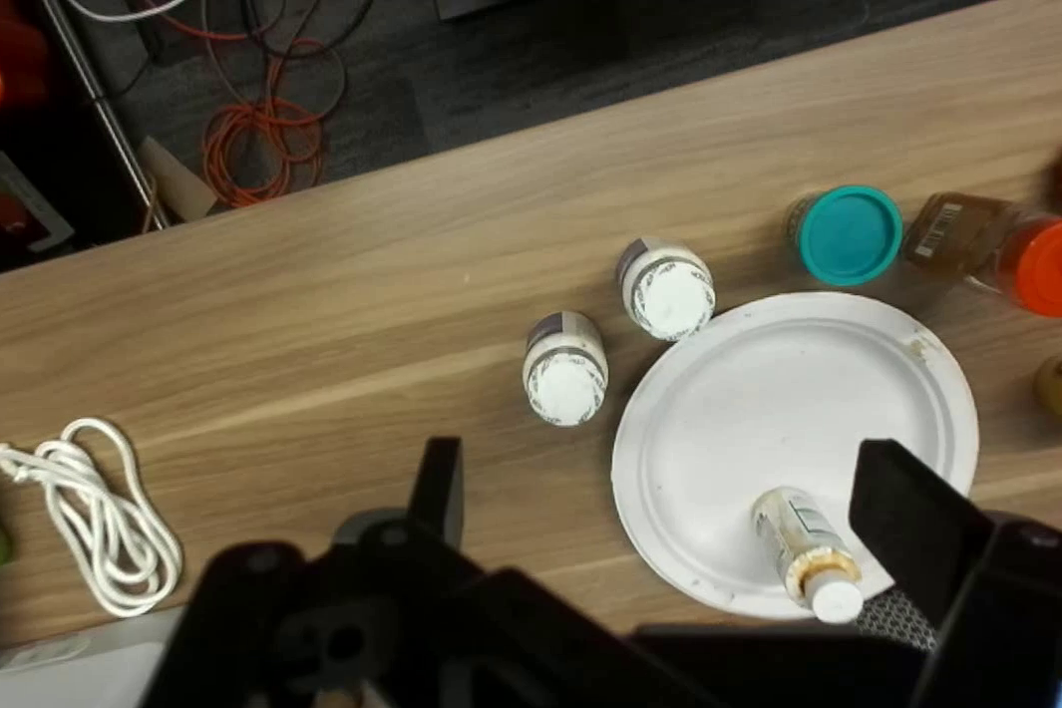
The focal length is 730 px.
Query: how wide the teal lid is (m)? Answer in JSON.
Result: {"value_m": 0.051}
Query: I want to know how far the white plate at (814, 372) is from the camera. [m] Answer in JSON.
Result: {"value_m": 0.448}
